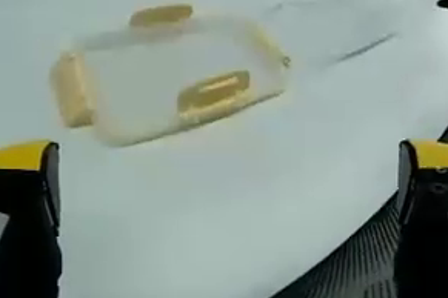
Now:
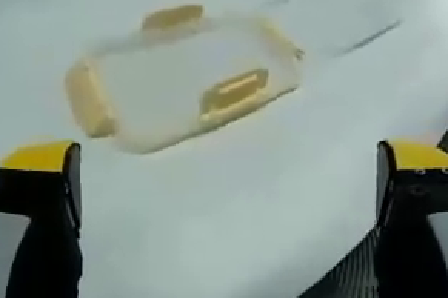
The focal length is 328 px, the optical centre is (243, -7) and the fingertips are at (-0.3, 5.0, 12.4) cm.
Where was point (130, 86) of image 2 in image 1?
[113, 80]
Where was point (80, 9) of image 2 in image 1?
[73, 4]
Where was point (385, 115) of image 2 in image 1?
[373, 127]
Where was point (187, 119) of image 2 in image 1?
[166, 115]
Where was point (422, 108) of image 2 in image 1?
[411, 122]
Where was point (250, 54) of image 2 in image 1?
[236, 57]
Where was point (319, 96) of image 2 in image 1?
[305, 102]
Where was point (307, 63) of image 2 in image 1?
[293, 70]
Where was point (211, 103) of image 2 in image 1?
[190, 102]
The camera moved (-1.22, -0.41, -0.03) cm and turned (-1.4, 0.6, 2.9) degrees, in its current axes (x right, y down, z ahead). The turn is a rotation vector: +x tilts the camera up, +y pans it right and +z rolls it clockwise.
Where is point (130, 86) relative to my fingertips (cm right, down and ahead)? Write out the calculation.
In image 1: (113, 80)
Lens distortion: too large to triangulate
Depth ~ 23.2 cm
Right of the camera ~ -8.6 cm
Down from the camera ~ 7.1 cm
From the fingertips = (right, down, depth) - fingertips = (-8.6, 7.1, 23.2) - (-0.3, 5.0, 12.4) = (-8.3, 2.1, 10.8) cm
Between the fingers? no
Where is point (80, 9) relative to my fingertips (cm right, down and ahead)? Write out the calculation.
In image 1: (73, 4)
Lens distortion: too large to triangulate
Depth ~ 29.8 cm
Right of the camera ~ -16.2 cm
Down from the camera ~ 1.7 cm
From the fingertips = (right, down, depth) - fingertips = (-16.2, 1.7, 29.8) - (-0.3, 5.0, 12.4) = (-15.9, -3.3, 17.4) cm
Between the fingers? no
